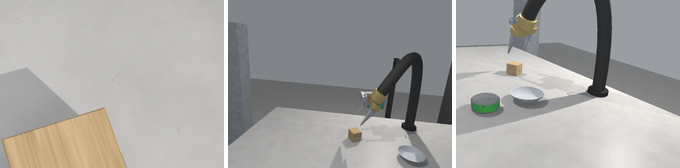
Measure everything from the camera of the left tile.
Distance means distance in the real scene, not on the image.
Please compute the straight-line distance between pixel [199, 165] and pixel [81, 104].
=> About 8.6 centimetres.
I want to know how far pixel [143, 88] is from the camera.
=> About 25.2 centimetres.
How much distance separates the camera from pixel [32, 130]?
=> About 17.9 centimetres.
